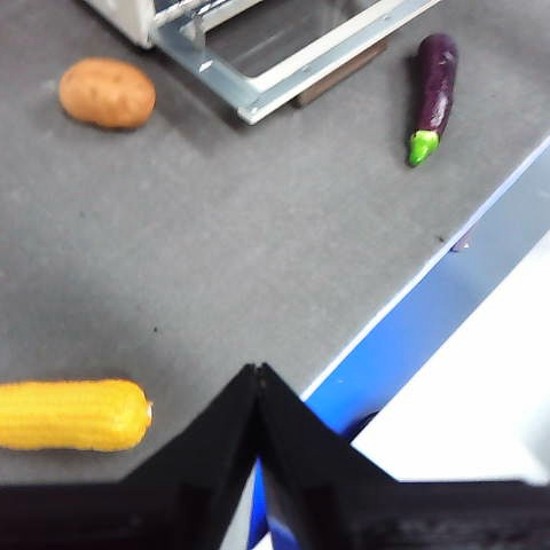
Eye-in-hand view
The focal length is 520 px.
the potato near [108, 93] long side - 3.6 inches
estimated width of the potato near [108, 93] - 2.5 inches
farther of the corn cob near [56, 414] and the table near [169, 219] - The table
